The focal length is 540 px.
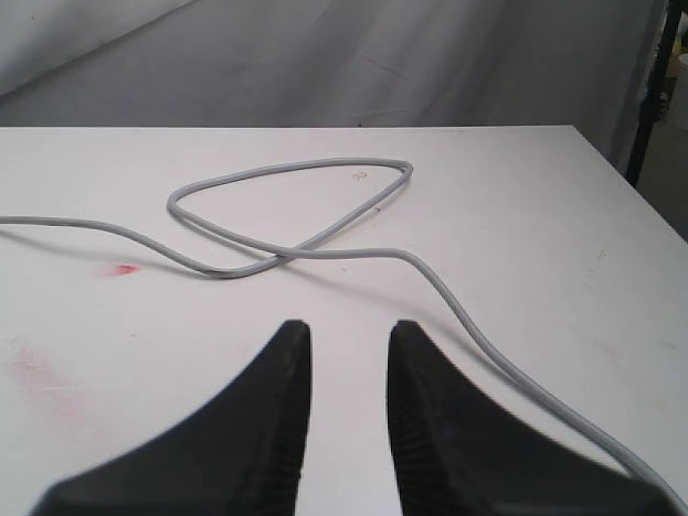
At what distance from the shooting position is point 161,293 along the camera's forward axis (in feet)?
1.330

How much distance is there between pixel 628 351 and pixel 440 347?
0.407 ft

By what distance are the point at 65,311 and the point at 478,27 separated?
0.748m

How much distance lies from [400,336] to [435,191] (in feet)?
1.458

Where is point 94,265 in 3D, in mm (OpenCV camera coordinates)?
(-197, 5, 432)

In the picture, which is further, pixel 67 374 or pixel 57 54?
pixel 57 54

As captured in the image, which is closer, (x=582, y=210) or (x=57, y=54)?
(x=582, y=210)

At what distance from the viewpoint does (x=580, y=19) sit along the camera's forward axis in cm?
86.9

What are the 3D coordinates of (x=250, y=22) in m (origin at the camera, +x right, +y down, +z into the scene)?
(-0.145, -0.365, 0.831)

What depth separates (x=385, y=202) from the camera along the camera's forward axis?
1.701ft

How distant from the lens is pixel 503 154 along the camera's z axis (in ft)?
1.982

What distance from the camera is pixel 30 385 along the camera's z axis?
0.336 meters

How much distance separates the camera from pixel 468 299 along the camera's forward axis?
40.6 centimetres

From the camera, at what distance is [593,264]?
44.3 centimetres

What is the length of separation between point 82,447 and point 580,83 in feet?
3.026

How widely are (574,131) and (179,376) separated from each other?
1.784ft

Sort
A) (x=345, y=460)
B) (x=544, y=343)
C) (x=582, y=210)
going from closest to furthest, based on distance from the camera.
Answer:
(x=345, y=460), (x=544, y=343), (x=582, y=210)

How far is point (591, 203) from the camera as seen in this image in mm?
520

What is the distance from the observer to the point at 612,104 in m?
0.953

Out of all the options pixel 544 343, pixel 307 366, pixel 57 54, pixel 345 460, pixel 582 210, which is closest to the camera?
pixel 307 366

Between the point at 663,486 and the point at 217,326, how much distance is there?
0.904 feet

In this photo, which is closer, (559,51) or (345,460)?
(345,460)

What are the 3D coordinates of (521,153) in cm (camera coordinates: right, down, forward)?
(19.8, -11.6, 60.4)
